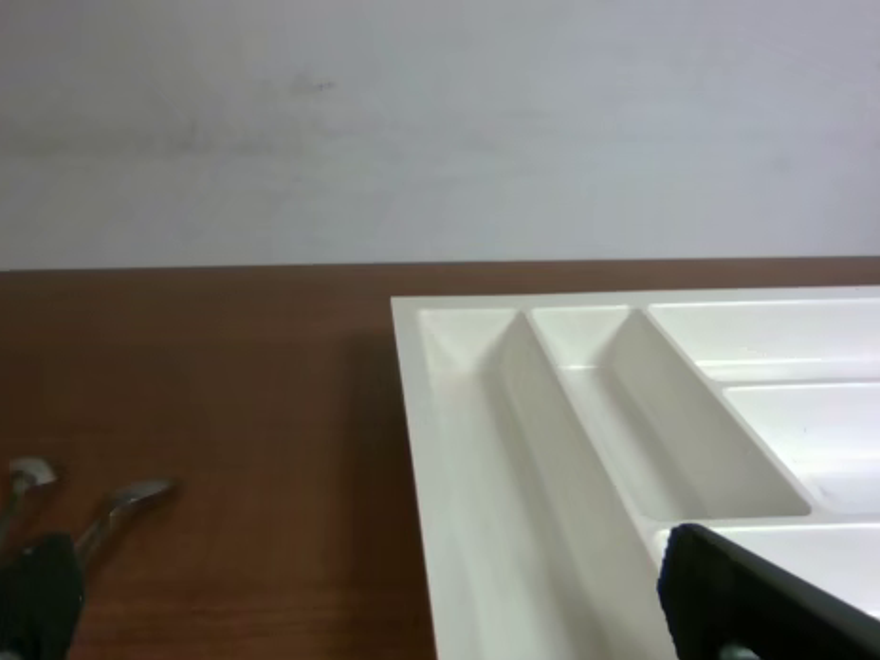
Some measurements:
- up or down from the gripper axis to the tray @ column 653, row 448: down
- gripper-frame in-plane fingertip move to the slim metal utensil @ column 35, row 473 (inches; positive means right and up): -7.7, -5.9
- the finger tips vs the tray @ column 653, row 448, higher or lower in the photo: lower
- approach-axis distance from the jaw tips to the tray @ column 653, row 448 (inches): 9.5
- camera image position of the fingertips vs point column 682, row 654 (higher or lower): higher
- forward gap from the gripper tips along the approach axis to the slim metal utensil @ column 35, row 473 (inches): 8.4
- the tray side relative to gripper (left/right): right
